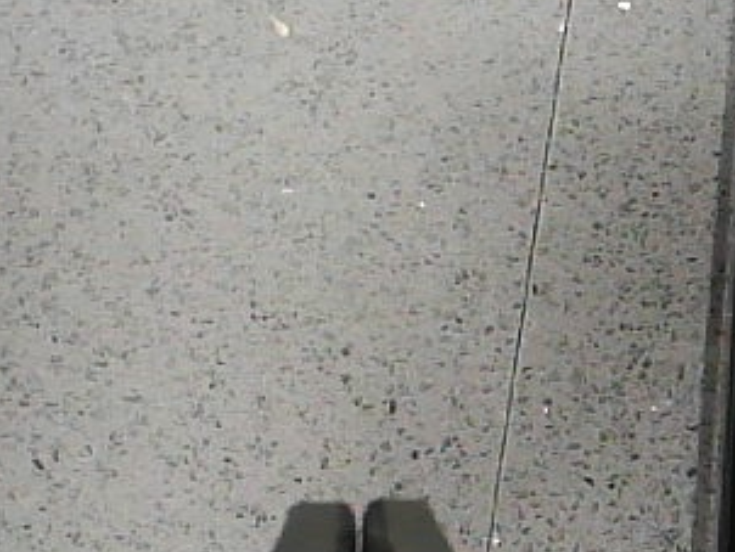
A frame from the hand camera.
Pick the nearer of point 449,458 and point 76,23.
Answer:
Point 449,458.
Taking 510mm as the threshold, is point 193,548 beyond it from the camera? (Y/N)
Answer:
N.
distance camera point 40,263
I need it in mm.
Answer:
Around 349mm.
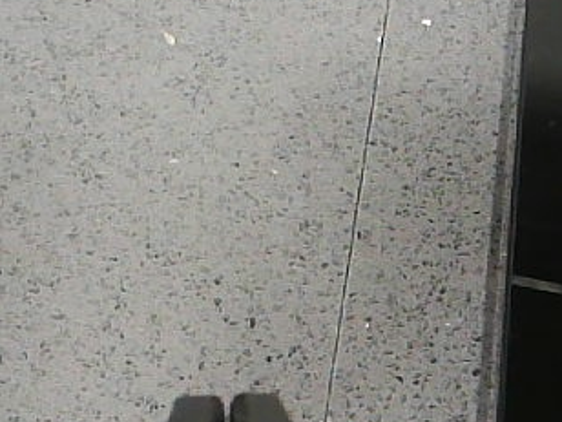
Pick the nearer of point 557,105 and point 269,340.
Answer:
Point 269,340.
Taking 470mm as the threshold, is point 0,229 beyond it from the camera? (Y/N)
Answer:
N.
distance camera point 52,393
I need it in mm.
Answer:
Around 315mm.
